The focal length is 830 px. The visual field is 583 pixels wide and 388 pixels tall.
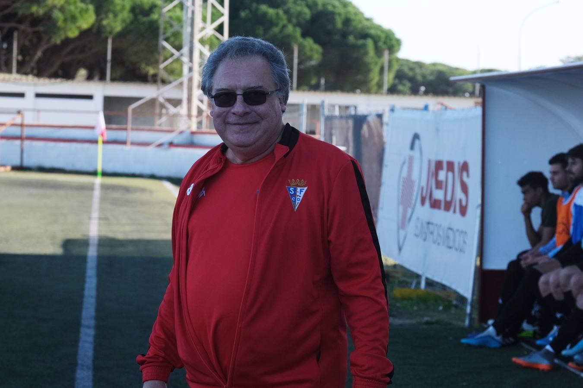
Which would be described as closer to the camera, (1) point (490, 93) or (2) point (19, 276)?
(1) point (490, 93)

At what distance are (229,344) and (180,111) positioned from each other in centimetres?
3475

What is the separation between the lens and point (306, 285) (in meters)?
2.51

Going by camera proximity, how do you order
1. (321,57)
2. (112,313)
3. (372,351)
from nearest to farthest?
(372,351) → (112,313) → (321,57)

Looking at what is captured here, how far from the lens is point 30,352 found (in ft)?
20.8

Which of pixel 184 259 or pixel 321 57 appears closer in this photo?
pixel 184 259

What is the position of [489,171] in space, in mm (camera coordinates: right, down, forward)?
(1871, -210, 7867)

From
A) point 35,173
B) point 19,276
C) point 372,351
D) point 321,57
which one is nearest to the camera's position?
point 372,351

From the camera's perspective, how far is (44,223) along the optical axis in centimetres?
1410

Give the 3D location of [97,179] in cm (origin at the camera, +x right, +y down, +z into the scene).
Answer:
(-580, -43, 2494)

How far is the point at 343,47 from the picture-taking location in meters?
77.2

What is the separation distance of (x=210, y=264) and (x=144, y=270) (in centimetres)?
796

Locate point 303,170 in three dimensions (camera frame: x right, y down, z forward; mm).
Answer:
(36, -73, 2553)

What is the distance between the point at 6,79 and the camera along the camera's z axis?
4859cm

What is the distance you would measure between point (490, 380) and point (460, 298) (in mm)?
2931

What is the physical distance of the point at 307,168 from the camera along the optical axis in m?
2.55

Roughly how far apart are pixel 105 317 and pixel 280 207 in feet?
18.0

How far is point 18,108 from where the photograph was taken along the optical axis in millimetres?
48719

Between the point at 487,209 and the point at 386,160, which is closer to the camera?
the point at 487,209

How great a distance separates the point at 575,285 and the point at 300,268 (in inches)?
171

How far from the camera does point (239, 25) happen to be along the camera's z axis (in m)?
69.6

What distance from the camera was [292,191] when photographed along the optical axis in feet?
8.28

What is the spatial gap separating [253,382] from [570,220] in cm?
495
